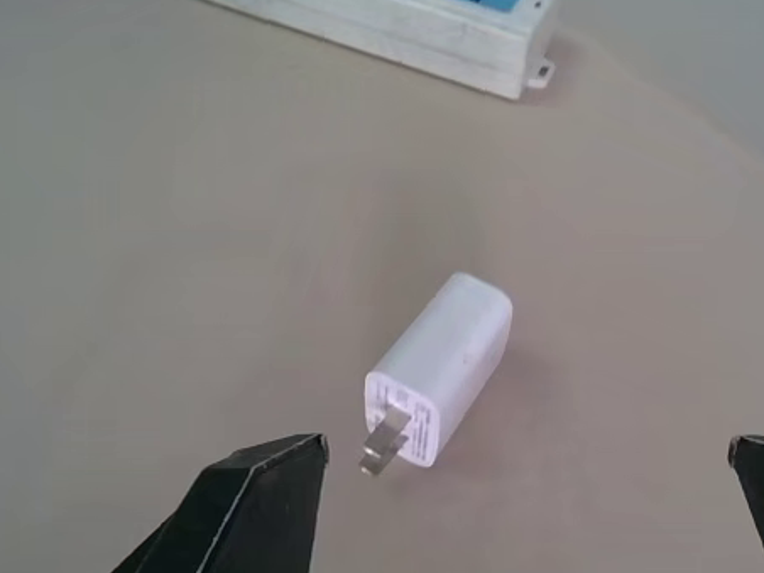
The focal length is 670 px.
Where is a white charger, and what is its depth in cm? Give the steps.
Location: (435, 371)
Endpoints: (365, 472), (489, 284)
Size in pixels = √((489 - 365)² + (472 - 284)²) = 225 px
True size ≈ 6.9 cm
Depth = focal length · true size / size in pixels = 670 · 6.9 / 225 = 20.5 cm
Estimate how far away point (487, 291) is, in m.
0.209
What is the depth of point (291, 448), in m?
0.091
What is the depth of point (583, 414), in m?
0.234
